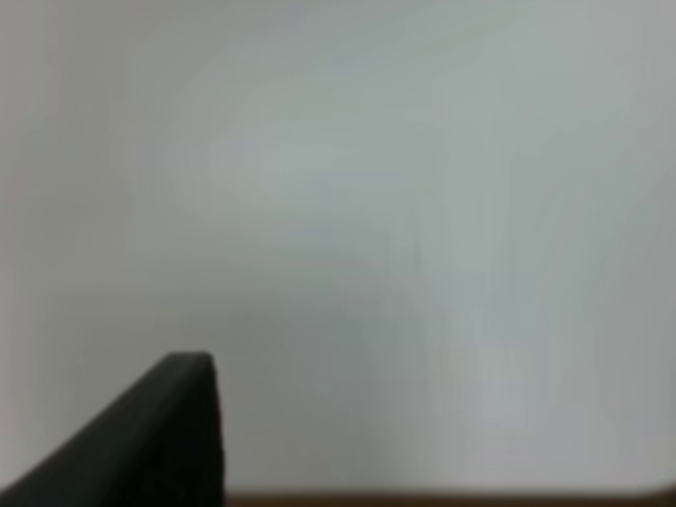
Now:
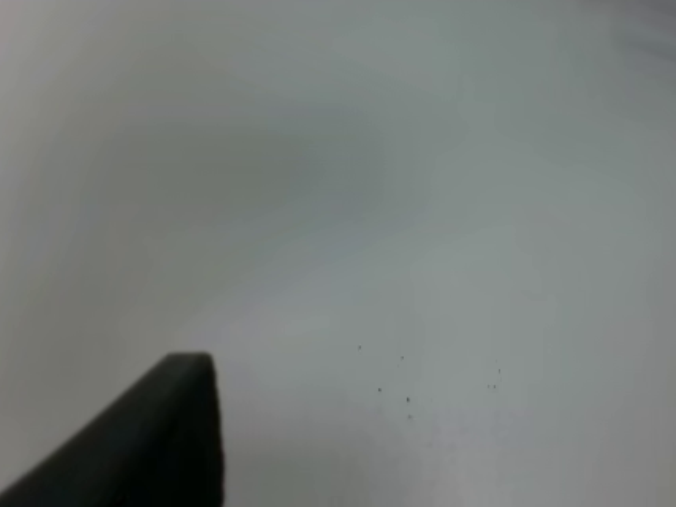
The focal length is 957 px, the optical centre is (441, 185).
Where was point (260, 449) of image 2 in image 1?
[261, 284]
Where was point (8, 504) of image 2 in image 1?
on the gripper
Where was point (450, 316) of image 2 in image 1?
[465, 141]
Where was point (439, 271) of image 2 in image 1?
[453, 90]
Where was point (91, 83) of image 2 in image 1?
out of view
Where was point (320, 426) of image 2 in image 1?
[325, 261]
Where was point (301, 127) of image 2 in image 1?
out of view
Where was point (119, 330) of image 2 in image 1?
[101, 154]
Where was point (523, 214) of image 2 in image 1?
[549, 23]
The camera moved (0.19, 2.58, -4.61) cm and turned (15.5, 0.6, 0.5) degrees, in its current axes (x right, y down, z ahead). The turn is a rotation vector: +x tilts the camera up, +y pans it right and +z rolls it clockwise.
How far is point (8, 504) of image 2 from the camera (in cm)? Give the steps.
In image 1: it moves with the camera, so can't triangulate
Depth ~ 8.6 cm
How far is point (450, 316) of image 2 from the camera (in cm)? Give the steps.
In image 1: (465, 141)
Lens distortion: small
Without the rotation = (465, 141) rotated by (-15.5, -0.6, -0.5) degrees = (456, 403)
Disparity in y = 403 - 316 = 87 px
Pixels from centre = 403 - 185 = 218 px
Depth = (focal length * move down - pixels from centre * move ahead) / disparity = (957 * 2.58 - 218 * (-4.61)) / 87 = (2469.06 - (-1004.98)) / 87 = 3474.04 / 87 = 39.9 cm
